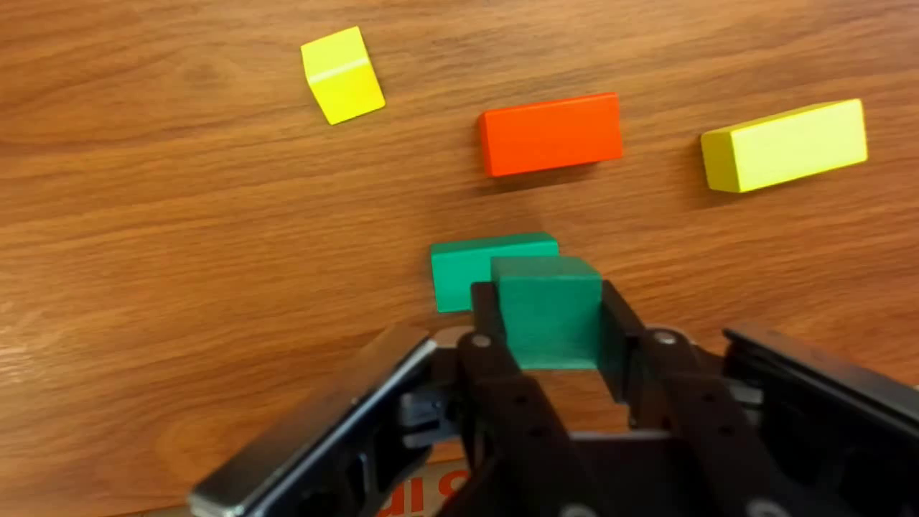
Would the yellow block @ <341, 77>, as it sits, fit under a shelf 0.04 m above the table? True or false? True.
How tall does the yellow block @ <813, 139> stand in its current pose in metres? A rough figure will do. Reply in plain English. It's 0.03 m tall.
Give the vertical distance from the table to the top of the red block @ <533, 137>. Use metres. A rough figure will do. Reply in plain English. It reaches 0.03 m.
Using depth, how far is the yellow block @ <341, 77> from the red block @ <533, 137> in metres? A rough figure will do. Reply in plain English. Just about 0.09 m.
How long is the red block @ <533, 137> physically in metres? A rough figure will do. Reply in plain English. It measures roughly 0.06 m.
